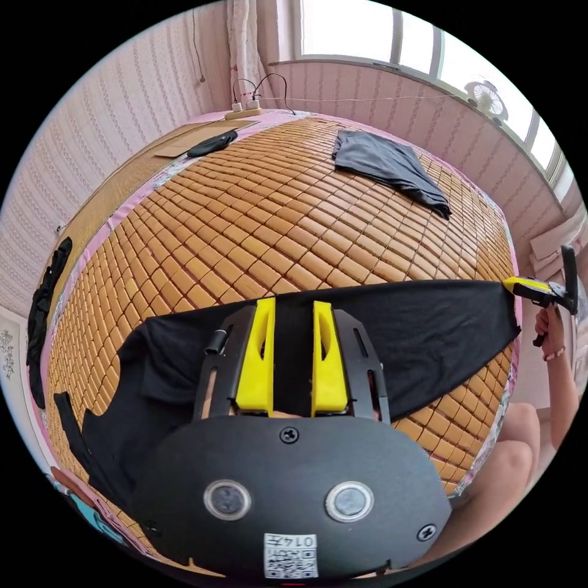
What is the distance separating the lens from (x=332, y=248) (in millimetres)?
196

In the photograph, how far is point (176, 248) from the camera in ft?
0.676

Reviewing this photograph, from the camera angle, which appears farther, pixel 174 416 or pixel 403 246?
pixel 403 246

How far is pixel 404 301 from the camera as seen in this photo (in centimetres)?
16.7

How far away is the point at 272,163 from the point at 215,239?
209 mm

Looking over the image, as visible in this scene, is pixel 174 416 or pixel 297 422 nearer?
pixel 297 422

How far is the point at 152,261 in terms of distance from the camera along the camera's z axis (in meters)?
0.200

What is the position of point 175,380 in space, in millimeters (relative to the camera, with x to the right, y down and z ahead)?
(-120, 80, 137)

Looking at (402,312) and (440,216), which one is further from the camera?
(440,216)

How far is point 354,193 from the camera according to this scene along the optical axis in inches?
9.30

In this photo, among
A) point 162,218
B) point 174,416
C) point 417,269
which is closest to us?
point 174,416

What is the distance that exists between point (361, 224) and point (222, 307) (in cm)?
20.0

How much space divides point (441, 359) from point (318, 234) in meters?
0.206

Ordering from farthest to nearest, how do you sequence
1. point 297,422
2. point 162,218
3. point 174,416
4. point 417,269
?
1. point 162,218
2. point 417,269
3. point 174,416
4. point 297,422

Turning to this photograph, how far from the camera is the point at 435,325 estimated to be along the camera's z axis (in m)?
0.156

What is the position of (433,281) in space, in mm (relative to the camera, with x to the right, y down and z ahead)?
(171, -23, 174)

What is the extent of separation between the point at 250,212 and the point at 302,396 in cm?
23.4

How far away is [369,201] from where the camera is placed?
0.752 ft

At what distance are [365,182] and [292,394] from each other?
0.333 metres

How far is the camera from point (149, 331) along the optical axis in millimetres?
153

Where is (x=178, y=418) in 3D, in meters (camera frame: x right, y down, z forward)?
(-0.118, 0.120, 0.126)

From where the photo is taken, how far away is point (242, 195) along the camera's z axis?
0.783 ft

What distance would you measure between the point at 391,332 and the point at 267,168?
33.5 cm
